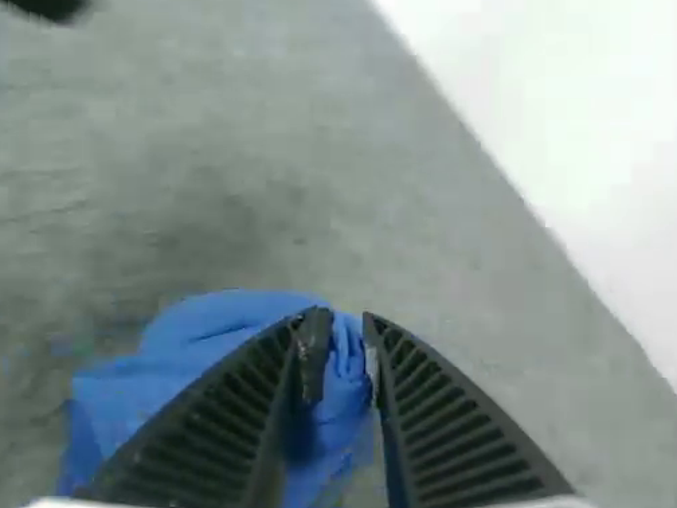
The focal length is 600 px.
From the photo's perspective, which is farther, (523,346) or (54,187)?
(523,346)

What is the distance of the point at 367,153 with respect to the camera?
45.5cm

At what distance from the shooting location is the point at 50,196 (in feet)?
1.152

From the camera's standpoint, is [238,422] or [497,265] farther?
[497,265]

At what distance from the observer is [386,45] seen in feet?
1.657

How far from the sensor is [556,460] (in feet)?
1.404

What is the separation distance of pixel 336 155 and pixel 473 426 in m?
0.363

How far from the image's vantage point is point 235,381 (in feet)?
0.348

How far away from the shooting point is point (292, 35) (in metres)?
0.466

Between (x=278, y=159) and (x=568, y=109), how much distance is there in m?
0.224

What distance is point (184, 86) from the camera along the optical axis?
0.411 m

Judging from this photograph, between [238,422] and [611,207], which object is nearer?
[238,422]

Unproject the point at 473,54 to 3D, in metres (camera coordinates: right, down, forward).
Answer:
(0.110, -0.162, 0.480)

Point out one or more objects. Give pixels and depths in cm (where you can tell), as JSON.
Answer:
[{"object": "blue shirt", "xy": [171, 370]}, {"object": "pale wall", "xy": [642, 65], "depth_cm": 39.9}]

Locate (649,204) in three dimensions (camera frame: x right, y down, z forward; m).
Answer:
(0.235, -0.037, 0.442)

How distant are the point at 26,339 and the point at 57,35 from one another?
0.623ft

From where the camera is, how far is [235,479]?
0.087m

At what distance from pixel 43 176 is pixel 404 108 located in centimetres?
26.8
